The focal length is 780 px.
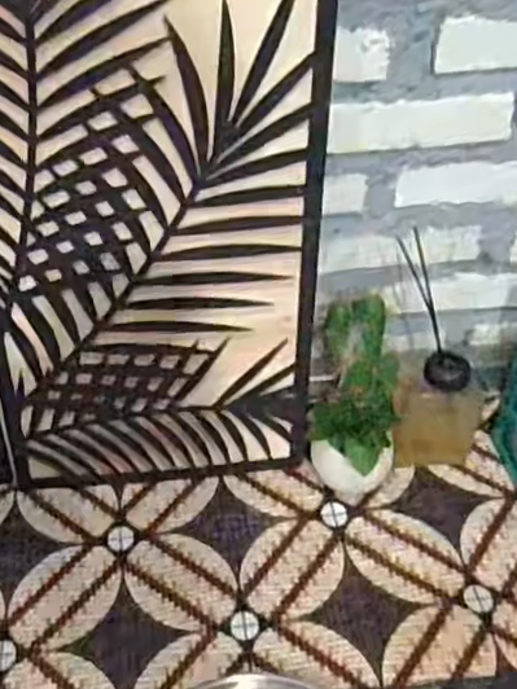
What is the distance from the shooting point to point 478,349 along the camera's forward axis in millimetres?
851

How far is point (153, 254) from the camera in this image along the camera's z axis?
65.8 cm

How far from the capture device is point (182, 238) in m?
0.66

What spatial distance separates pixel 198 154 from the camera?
61.1cm

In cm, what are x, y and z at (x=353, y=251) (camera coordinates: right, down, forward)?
(8.7, -8.8, 73.8)

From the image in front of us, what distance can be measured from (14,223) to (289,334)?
10.48 inches

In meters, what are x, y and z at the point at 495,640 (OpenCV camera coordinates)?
(0.201, 0.253, 0.705)

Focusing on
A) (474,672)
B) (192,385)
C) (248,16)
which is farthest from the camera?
(192,385)

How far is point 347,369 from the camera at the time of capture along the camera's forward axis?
0.75 meters

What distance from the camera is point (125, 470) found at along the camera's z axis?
80.0 centimetres

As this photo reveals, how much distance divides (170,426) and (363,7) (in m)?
0.42

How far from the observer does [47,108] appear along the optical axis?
569 mm

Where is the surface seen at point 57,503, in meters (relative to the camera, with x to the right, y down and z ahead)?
(-0.207, 0.162, 0.790)

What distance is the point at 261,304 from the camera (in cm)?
70.6

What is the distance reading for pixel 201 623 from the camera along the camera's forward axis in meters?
0.71

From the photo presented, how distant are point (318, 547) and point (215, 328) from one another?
0.772ft

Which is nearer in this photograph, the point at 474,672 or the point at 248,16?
the point at 248,16

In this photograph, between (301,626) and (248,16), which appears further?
(301,626)

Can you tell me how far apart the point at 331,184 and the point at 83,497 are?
40.2 cm

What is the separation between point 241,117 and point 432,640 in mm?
472

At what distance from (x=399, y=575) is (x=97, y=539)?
0.945 ft

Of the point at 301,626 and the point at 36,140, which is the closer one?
the point at 36,140

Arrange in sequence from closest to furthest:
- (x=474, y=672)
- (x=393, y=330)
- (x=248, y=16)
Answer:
(x=248, y=16), (x=474, y=672), (x=393, y=330)
